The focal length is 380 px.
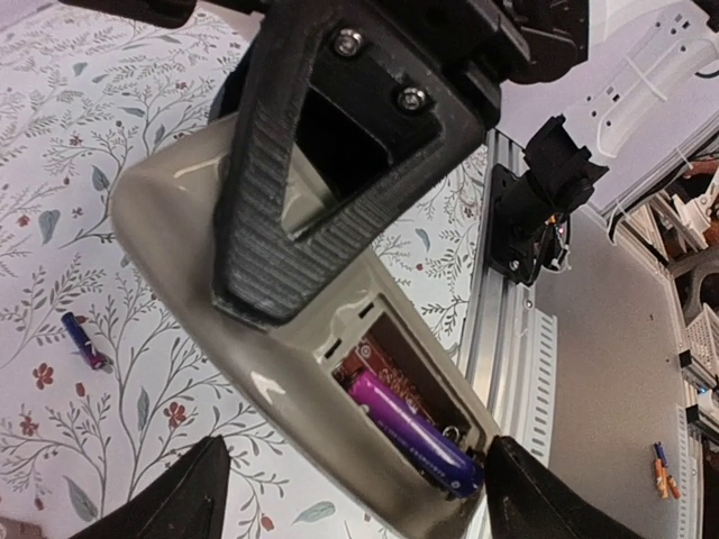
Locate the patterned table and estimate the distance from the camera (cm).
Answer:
(67, 135), 27.8 cm

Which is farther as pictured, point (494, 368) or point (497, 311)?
point (497, 311)

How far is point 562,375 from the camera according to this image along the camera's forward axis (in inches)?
14.39

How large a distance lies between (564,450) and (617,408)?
0.131 meters

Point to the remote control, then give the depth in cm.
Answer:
[202,213], 6.8 cm

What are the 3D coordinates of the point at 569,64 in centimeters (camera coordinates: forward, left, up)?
(16.8, -11.6, 10.9)

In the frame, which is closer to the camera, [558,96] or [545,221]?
[545,221]

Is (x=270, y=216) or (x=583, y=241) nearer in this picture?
(x=270, y=216)

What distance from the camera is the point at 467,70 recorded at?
0.303ft

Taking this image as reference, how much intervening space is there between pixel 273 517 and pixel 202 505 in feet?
0.540

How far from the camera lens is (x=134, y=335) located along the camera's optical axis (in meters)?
0.228

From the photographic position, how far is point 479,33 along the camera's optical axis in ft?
0.279

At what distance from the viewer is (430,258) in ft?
1.233

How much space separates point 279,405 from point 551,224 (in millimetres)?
459

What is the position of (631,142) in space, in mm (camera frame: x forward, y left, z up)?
(511, -466, 206)

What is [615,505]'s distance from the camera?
30.1cm

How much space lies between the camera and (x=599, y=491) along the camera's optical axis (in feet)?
0.998

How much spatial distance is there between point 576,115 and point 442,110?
0.328m

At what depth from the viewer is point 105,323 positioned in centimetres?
22.3
